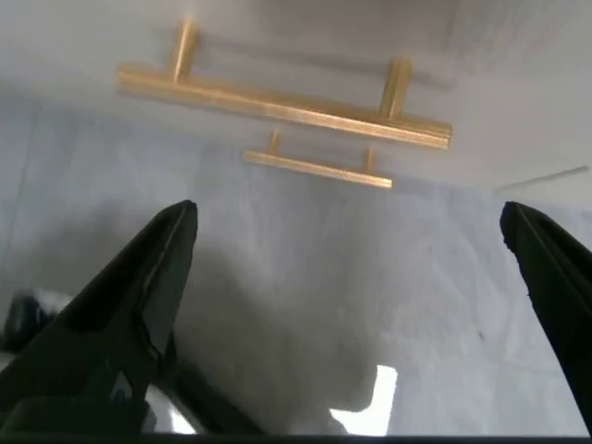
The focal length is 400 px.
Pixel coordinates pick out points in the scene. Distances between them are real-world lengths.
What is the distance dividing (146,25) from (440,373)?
555 millimetres

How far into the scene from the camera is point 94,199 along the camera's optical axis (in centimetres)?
63.1

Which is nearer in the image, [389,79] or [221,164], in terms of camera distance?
[389,79]

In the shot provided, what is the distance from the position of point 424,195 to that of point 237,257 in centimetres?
28.5

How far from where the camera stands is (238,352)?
60.7cm

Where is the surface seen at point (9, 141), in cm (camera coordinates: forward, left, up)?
(65.4, 44.3, 12.6)

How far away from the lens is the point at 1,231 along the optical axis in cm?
65.4

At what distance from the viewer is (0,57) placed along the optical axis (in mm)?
312

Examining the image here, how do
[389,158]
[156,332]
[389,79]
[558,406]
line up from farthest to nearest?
[558,406] > [389,158] > [389,79] > [156,332]

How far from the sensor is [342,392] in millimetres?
587

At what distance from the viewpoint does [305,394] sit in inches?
23.46

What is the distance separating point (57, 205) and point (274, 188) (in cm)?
33.7

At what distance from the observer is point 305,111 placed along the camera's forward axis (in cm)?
19.9

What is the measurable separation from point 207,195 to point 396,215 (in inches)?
10.91

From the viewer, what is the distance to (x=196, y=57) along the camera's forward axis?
213mm

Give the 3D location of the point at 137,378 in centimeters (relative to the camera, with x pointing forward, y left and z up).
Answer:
(9.1, 3.4, -3.4)

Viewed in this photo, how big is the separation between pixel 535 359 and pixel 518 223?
54.3 cm

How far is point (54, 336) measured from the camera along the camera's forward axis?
0.263 ft

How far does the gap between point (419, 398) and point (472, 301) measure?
16.0 centimetres

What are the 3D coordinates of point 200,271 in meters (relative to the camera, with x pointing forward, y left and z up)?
(0.608, 0.139, -0.074)

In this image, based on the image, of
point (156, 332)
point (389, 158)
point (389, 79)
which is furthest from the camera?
point (389, 158)

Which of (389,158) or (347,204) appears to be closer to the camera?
(389,158)
